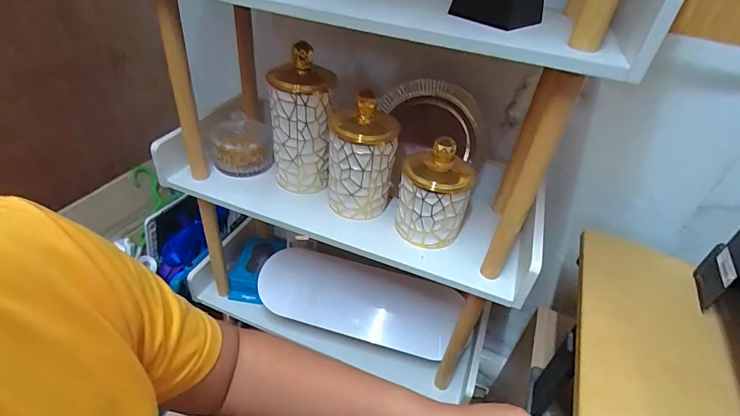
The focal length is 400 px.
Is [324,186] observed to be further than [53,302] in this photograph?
Yes

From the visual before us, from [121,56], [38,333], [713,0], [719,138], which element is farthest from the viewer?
[121,56]

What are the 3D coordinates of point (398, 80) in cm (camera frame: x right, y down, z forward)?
(5.6, -25.2, 78.5)

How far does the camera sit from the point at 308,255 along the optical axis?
843 mm

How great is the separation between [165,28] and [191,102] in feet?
0.378

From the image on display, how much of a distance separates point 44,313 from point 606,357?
1.751 feet

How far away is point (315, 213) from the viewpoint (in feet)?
2.132

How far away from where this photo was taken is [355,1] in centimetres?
55.9

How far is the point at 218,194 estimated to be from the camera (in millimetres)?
656

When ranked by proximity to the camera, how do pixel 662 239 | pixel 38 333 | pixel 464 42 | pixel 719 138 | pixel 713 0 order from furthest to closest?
pixel 662 239, pixel 719 138, pixel 713 0, pixel 464 42, pixel 38 333

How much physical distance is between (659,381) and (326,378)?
1.269ft

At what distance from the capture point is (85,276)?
0.739ft

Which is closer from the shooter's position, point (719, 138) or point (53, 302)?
point (53, 302)

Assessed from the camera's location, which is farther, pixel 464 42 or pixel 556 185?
pixel 556 185

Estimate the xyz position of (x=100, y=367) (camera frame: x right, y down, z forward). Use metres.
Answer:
(-0.152, 0.090, 0.225)

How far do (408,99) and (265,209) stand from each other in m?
0.326

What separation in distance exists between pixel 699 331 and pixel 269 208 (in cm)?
63.2

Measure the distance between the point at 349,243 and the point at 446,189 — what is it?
166 millimetres

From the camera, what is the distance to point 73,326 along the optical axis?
0.215 metres

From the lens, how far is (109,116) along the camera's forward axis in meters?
1.050

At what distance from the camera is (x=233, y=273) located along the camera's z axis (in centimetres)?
89.0

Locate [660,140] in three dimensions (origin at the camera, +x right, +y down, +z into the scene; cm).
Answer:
(49.7, -11.6, 68.2)

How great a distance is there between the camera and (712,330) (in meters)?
0.532
